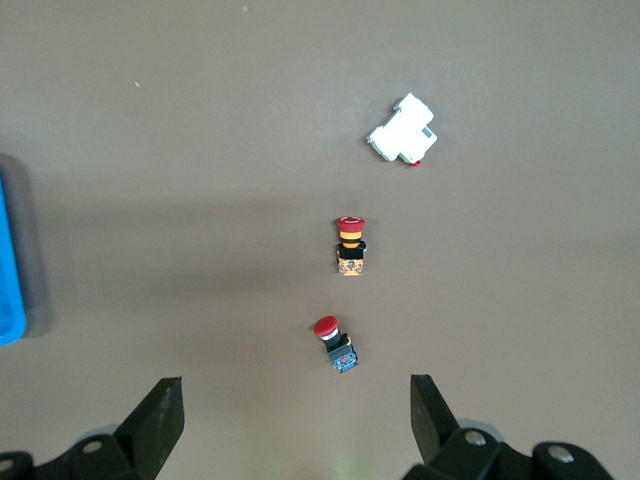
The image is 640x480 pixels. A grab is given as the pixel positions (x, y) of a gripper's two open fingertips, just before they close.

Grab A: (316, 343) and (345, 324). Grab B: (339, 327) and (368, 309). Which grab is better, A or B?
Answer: A

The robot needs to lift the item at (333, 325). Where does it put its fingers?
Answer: [[320, 349], [354, 331]]

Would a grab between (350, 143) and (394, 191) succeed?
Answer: No

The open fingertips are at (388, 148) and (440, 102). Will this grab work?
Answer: No

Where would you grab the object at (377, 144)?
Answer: [[382, 113], [425, 158]]

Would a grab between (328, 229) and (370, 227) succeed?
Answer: Yes

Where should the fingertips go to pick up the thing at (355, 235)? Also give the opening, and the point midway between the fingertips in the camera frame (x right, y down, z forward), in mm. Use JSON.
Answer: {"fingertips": [[331, 245], [371, 243]], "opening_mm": 57, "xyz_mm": [41, 4, 544]}

